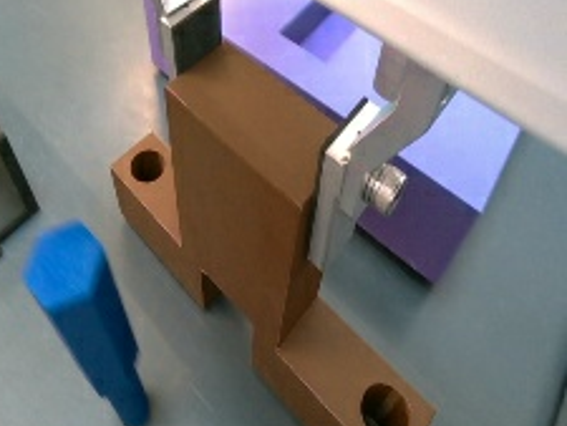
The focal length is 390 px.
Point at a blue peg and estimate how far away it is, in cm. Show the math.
Position in the image: (69, 273)
Edge pixels: (68, 345), (123, 310)
Apparent span = √((123 − 68)² + (345 − 310)²) = 65 px
Real span ≈ 1.9 cm
Distance = focal length × real span ÷ apparent span = 390 × 1.9 ÷ 65 = 11.4 cm
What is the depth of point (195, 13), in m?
0.136
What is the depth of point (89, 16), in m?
0.332
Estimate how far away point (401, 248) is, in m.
0.218
